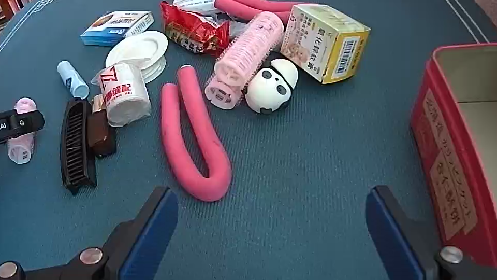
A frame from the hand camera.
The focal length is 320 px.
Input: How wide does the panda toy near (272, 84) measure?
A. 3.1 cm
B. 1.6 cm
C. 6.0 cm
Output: A
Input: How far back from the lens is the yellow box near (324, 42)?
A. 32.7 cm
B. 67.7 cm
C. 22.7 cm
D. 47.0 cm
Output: C
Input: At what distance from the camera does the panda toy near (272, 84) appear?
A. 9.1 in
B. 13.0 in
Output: A
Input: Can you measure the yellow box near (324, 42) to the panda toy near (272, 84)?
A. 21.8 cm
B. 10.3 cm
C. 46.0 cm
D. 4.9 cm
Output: D
